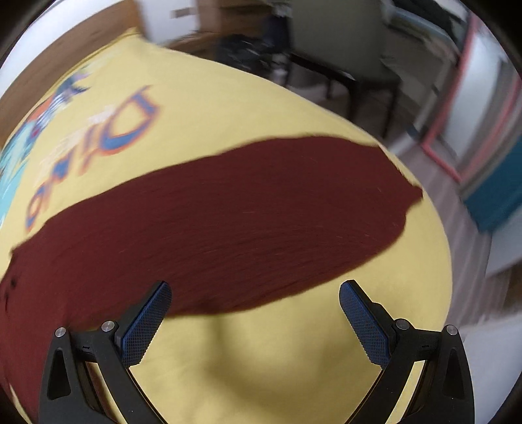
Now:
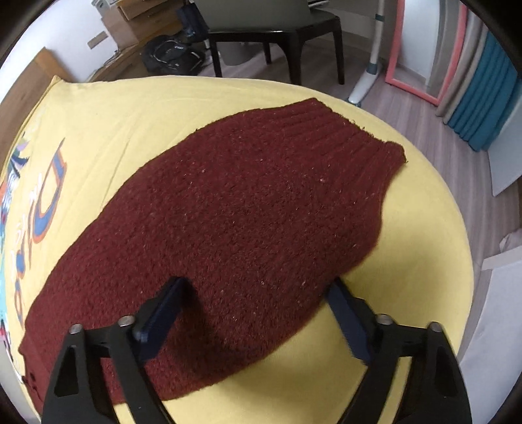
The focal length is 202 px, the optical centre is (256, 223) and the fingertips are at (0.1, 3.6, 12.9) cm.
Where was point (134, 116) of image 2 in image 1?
[245, 98]
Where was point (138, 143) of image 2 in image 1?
[253, 121]
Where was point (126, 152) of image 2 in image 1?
[241, 124]
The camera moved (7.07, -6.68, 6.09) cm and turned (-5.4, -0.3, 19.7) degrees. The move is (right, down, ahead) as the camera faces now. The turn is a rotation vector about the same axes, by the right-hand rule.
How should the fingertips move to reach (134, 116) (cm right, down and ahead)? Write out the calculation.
In image 1: (245, 98)
Lens distortion: too large to triangulate
Depth by eye ~ 19.8 cm
Right of the camera ~ -15.8 cm
Down from the camera ~ -13.8 cm
Offset = (right, down, depth) - fingertips = (-15.8, -13.8, 19.8) - (0.1, 3.6, 12.9) = (-15.9, -17.4, 6.9) cm
Between the fingers? no
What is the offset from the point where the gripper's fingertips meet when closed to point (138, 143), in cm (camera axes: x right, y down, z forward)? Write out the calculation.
In image 1: (253, 121)
Lens distortion: too large to triangulate
Depth by eye ~ 17.4 cm
Right of the camera ~ -12.5 cm
Down from the camera ~ -8.5 cm
Offset = (right, down, depth) - fingertips = (-12.5, -8.5, 17.4) - (0.1, 3.6, 12.9) = (-12.6, -12.1, 4.5) cm
Between the fingers? no
